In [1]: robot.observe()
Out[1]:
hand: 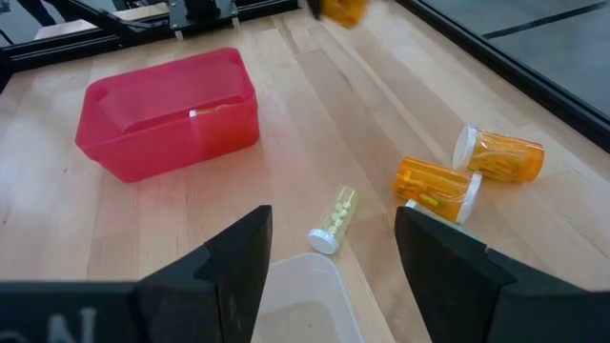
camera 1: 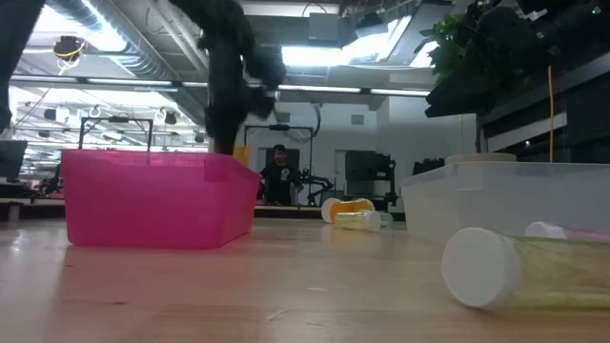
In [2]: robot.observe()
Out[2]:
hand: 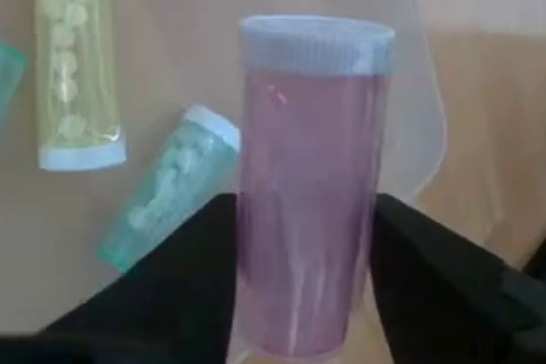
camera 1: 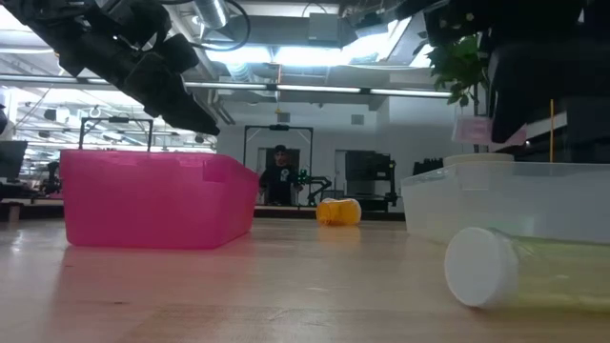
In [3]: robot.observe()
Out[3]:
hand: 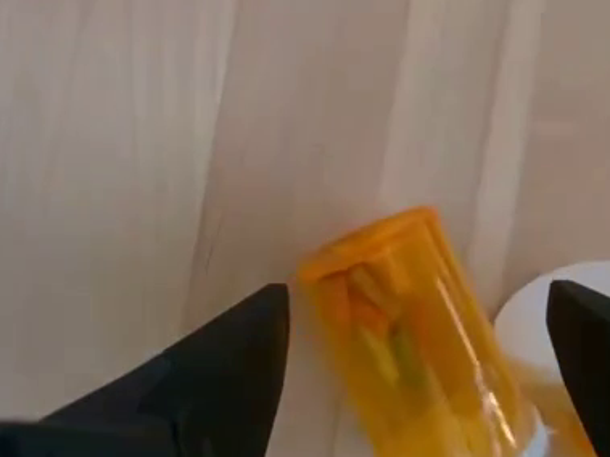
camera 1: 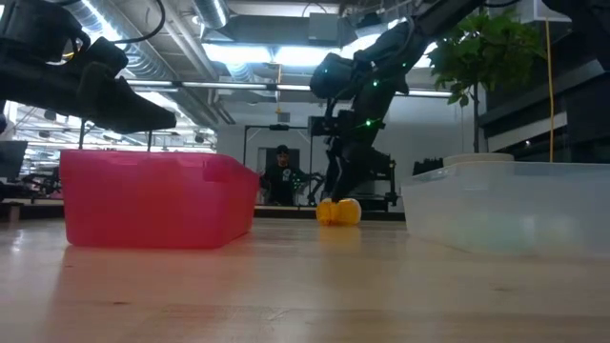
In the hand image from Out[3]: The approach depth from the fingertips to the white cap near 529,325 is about 1.6 inches.
